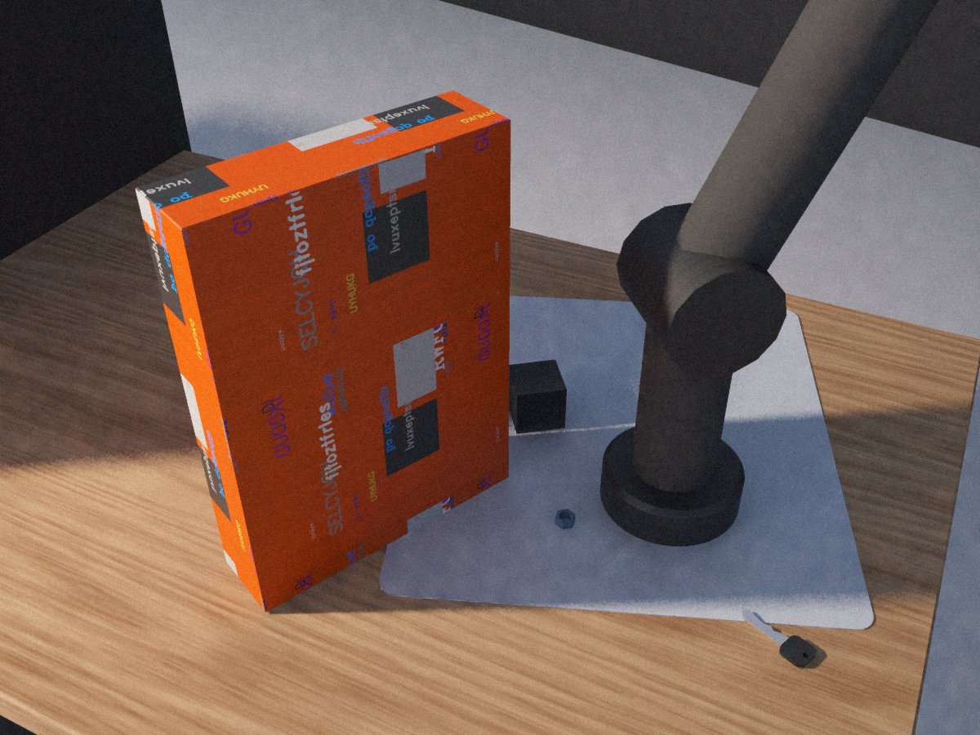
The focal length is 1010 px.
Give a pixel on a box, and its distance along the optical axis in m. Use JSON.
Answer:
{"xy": [342, 332], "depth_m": 0.577}

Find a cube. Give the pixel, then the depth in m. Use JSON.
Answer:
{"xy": [536, 396], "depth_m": 0.771}

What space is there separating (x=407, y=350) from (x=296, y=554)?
0.496 feet

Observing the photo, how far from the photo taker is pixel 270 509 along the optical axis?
610mm

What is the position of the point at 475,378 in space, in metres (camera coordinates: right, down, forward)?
(-0.010, 0.007, 0.671)

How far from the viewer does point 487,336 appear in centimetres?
65.9

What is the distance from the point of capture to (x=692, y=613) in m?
0.65

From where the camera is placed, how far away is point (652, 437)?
2.199 ft

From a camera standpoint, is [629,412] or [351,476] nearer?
[351,476]

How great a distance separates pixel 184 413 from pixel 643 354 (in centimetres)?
38.4

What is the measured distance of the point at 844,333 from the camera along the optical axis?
896 millimetres

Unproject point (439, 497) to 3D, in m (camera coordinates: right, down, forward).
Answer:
(-0.035, 0.092, 0.710)

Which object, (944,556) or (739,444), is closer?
(944,556)

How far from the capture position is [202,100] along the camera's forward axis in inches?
143.18

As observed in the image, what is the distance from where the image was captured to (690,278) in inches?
22.68

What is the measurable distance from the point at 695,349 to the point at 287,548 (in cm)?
28.1

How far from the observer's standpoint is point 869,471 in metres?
0.76

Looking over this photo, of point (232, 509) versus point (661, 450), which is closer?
point (232, 509)

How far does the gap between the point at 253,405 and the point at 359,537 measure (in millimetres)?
154
